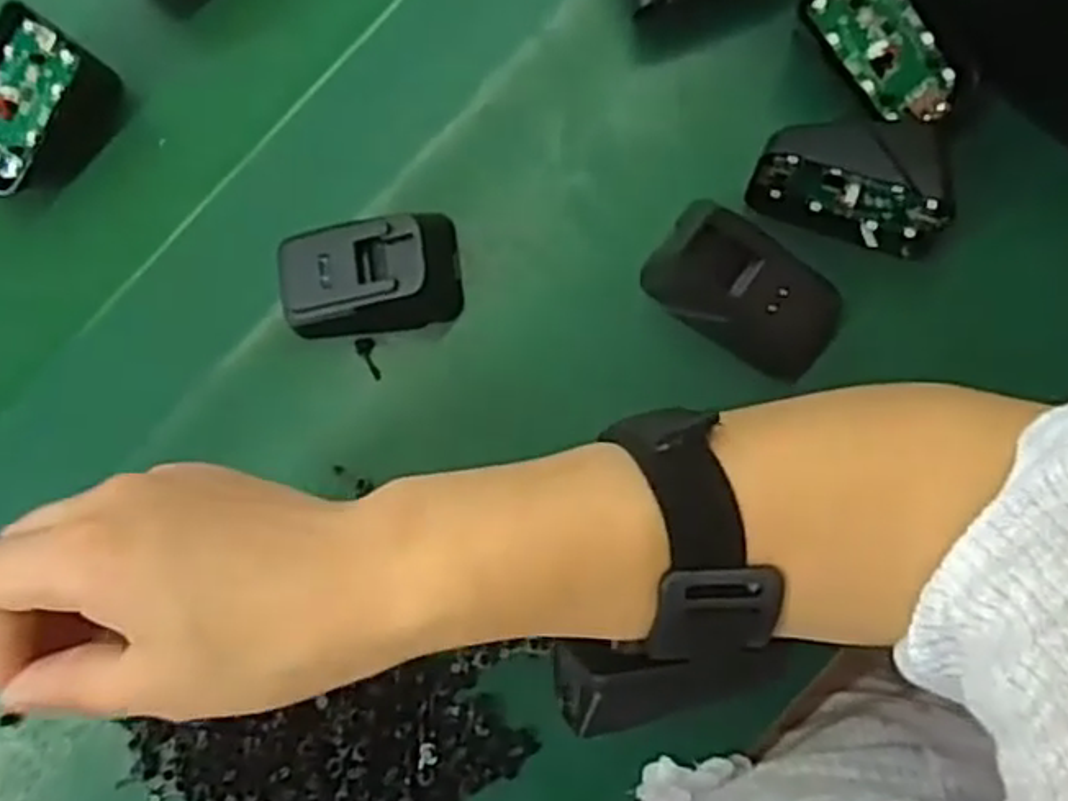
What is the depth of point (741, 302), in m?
0.364
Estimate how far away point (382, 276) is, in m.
0.374
